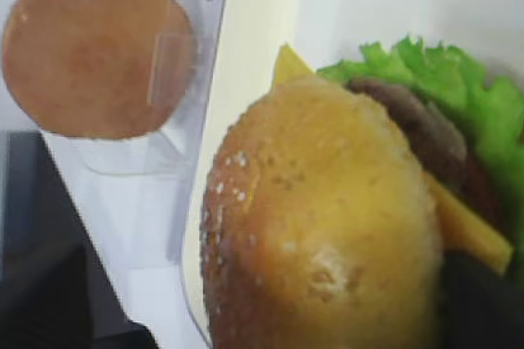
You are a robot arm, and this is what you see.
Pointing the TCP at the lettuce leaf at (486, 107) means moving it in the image up.
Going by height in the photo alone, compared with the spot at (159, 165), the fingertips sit lower.
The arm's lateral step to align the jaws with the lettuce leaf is 0.052 m right.
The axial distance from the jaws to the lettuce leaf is 0.036 m.
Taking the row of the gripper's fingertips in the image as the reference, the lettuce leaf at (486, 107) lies above it.
